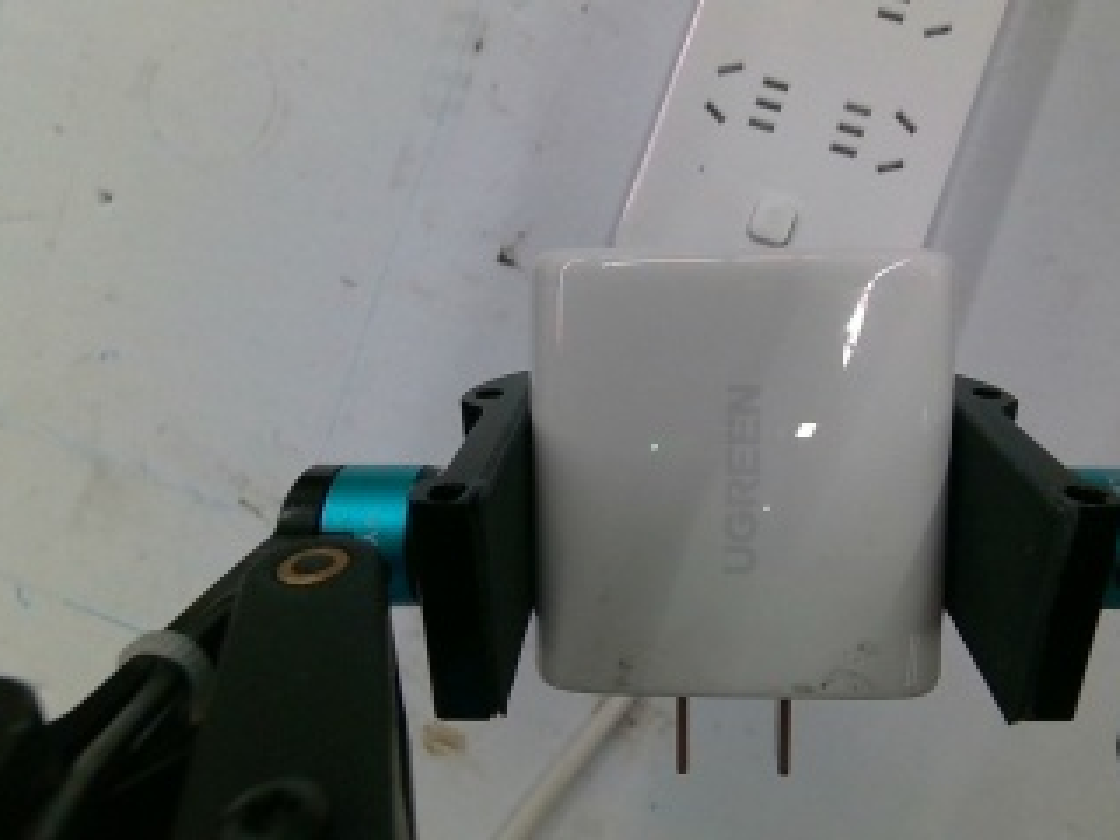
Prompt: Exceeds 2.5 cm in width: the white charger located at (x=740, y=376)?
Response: Yes.

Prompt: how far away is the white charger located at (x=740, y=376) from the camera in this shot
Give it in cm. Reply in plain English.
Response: In this image, the depth of the white charger located at (x=740, y=376) is roughly 9.2 cm.

